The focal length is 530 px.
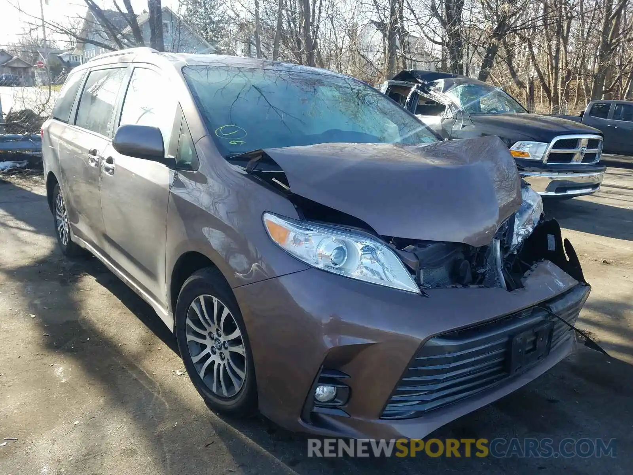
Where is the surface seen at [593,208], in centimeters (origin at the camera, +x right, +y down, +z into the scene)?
(429, -44, 823)

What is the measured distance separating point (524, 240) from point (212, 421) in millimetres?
1953

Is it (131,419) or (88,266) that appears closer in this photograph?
(131,419)

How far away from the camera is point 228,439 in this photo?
257 cm

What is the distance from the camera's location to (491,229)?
2.37 m

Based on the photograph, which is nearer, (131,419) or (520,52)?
(131,419)

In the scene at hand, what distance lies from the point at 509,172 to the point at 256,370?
1.65 m

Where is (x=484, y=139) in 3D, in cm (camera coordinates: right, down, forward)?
(96, -56, 304)

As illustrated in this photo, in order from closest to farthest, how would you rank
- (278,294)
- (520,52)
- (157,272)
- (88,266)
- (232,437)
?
(278,294) → (232,437) → (157,272) → (88,266) → (520,52)

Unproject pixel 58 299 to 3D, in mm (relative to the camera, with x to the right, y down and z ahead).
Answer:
(-2072, 497, 4262)

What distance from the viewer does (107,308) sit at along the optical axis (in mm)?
4094

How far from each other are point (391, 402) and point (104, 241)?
2.64 m

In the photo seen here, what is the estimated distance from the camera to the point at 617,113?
14266mm

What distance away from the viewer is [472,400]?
2.28 m

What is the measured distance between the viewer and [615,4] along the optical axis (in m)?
17.9

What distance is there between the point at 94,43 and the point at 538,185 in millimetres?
8400

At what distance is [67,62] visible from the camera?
29.7m

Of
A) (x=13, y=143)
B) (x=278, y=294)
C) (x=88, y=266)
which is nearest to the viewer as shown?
(x=278, y=294)

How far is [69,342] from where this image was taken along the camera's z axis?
11.7 ft

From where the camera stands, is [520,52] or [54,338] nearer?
[54,338]

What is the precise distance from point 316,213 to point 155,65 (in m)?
1.83

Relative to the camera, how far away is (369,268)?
2156 millimetres

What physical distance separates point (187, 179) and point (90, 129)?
1843 millimetres
